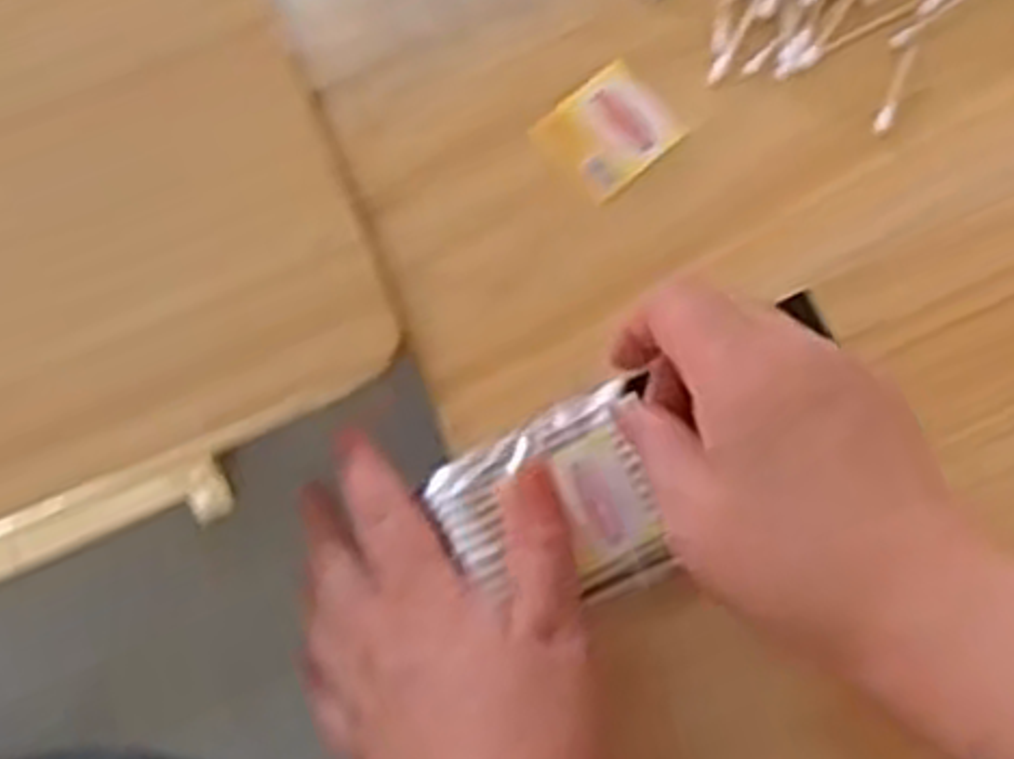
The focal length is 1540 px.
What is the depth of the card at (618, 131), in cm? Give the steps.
Opposite edges: (553, 160), (644, 84)
Actual size ~ 4.3 cm
Size in pixels = sqrt((644 - 553)**2 + (160 - 84)**2) = 119 px
Depth = focal length * actual size / size in pixels = 1540 * 4.3 / 119 = 55.6 cm
